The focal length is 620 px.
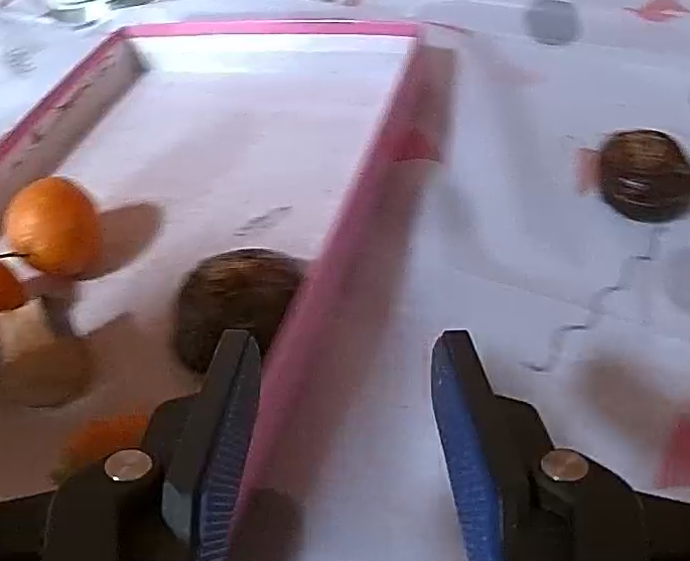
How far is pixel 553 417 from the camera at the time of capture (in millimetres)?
179

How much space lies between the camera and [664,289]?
0.663 ft

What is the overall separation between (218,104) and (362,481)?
8.21 inches

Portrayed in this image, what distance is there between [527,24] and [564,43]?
23 millimetres

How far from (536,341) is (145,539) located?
15.3cm

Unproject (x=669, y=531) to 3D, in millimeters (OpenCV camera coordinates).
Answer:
(43, 36, 71)

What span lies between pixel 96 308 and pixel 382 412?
0.118m

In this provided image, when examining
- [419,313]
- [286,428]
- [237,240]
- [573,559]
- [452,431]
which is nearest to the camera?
[573,559]

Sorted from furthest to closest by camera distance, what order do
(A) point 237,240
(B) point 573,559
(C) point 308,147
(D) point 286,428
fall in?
(C) point 308,147
(A) point 237,240
(D) point 286,428
(B) point 573,559

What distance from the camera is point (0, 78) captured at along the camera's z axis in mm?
383

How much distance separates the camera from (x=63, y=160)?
297 mm

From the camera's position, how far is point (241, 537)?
167 millimetres

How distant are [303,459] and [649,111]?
220mm

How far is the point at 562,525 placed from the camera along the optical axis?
2.94 inches

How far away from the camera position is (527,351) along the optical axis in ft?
0.640

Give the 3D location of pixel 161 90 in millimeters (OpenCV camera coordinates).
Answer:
(-103, -104, 324)

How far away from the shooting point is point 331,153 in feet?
0.866

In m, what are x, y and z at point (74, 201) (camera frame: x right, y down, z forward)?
(-0.104, -0.028, 0.221)

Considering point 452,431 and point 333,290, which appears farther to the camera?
point 333,290

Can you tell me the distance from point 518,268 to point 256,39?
0.610ft

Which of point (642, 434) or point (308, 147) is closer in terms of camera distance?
point (642, 434)

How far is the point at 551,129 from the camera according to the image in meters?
0.261

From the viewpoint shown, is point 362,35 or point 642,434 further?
point 362,35
